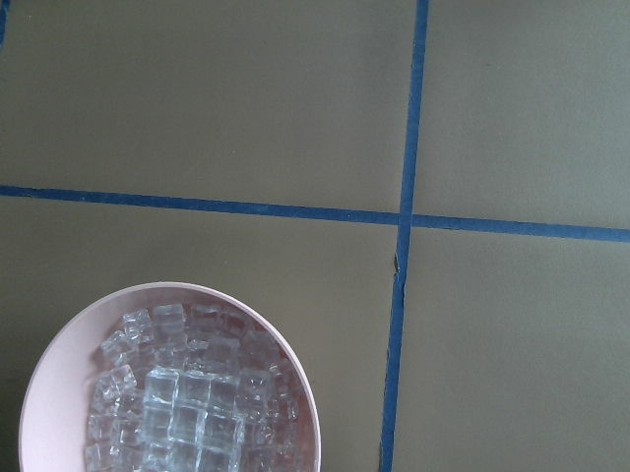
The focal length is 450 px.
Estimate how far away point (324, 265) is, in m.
0.383
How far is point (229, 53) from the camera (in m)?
0.412
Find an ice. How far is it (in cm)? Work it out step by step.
Pixel: (139, 326)
Endpoints: (134, 312), (142, 342)
Span in pixels = √((142 - 134)² + (342 - 312)²) = 31 px
True span ≈ 2.4 cm
Distance = focal length × true span / span in pixels = 450 × 2.4 / 31 = 34.8 cm
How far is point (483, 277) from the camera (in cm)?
36.6
